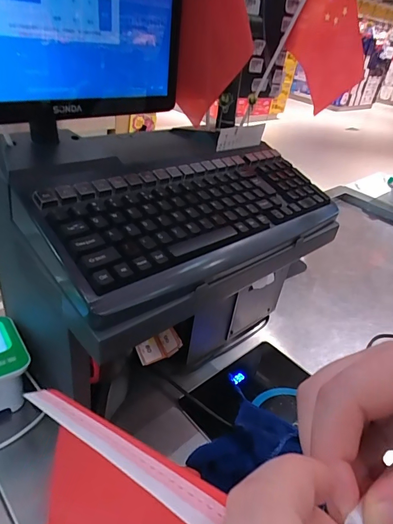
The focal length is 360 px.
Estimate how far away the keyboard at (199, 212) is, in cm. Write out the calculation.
Edge pixels: (62, 247), (295, 168)
Actual span ≈ 28.5 cm
Span in the image = √((295 − 62)² + (247 − 168)²) = 246 px
Depth = focal length × actual span / span in the image = 360 × 28.5 / 246 = 41.7 cm
